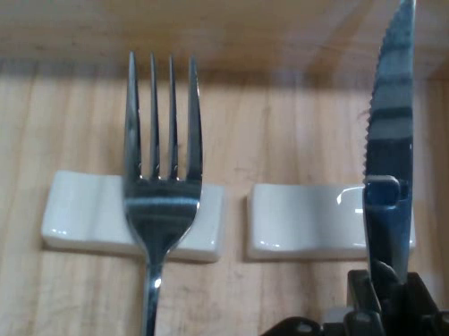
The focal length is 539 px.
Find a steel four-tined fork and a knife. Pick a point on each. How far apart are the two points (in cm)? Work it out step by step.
Steel four-tined fork: pixel (159, 206), depth ≈ 22.9 cm
Knife: pixel (391, 171), depth ≈ 17.5 cm
Offset across the image ≈ 8.8 cm
Depth offset = 22.9 − 17.5 = 5.4 cm
Total distance = √(offset across the image² + depth offset²) = √(8.8² + 5.4²) = 10.3 cm
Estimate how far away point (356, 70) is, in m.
0.277
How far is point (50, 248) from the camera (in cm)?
24.0
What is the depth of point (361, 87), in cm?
27.9
